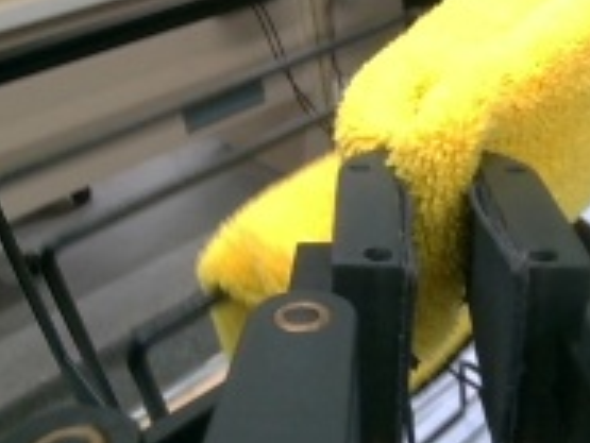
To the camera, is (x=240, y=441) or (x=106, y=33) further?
(x=106, y=33)

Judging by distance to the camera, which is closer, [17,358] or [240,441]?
[240,441]

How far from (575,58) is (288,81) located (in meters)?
1.542

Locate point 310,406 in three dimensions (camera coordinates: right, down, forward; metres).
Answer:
(0.002, 0.015, 0.059)

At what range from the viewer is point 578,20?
124 millimetres

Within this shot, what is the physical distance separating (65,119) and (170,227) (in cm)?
54.6

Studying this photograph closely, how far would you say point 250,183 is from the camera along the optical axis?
2002 mm

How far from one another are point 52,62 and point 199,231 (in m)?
0.894

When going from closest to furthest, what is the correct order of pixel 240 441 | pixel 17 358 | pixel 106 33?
pixel 240 441
pixel 106 33
pixel 17 358

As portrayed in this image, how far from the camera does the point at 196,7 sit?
107.5cm

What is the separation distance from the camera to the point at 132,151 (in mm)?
1488

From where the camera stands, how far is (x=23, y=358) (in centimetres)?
153.5

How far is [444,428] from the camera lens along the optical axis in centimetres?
43.4

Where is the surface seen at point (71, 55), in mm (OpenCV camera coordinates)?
(-310, -234, 988)

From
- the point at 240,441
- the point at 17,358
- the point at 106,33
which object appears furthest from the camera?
the point at 17,358

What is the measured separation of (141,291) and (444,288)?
1.610 metres

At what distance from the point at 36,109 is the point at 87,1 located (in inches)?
8.95

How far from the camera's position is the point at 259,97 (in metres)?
1.612

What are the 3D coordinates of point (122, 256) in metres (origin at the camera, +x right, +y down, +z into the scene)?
(-0.426, 0.084, 1.797)

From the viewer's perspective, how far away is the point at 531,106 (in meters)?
0.108

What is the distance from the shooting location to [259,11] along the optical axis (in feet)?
4.935

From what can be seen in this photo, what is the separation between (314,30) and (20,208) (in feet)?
2.420
